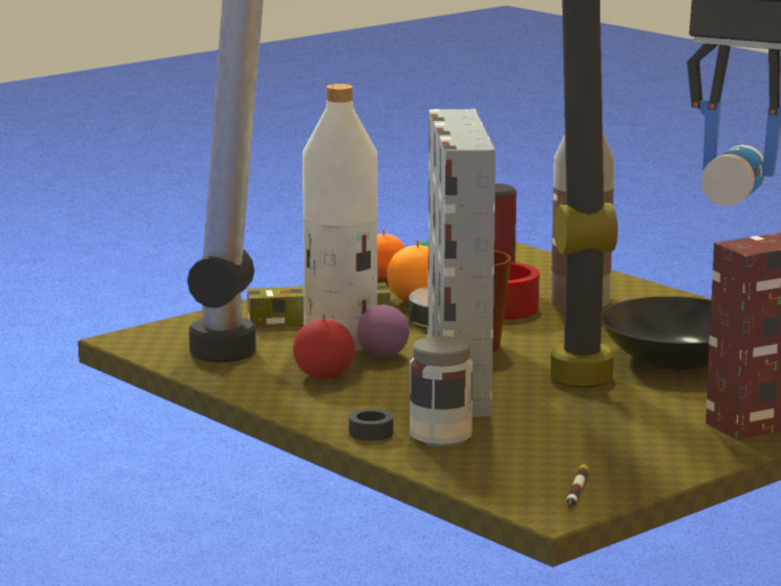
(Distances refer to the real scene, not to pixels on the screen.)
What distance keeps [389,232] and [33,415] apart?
150.6cm

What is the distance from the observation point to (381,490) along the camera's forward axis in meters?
2.29

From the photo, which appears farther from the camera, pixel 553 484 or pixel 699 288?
pixel 699 288

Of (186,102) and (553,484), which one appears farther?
(186,102)

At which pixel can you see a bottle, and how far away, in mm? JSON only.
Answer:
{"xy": [733, 175], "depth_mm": 1926}

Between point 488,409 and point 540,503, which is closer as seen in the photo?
point 540,503

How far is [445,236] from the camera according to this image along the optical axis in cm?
236.3

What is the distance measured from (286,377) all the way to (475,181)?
0.36 m

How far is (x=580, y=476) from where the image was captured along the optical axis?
2235 mm

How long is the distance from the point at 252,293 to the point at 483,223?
46.6 cm

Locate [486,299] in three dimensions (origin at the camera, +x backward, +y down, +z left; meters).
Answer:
(-2.387, 0.007, -0.103)

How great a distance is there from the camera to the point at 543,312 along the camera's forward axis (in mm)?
2792

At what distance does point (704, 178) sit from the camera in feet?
6.35

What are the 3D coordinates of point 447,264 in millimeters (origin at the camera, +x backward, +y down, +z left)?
(-2372, -31, -61)

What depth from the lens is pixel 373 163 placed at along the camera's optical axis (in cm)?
259.9

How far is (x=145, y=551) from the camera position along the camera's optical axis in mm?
3703

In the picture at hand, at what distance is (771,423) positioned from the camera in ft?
7.79

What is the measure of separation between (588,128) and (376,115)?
448.0 cm
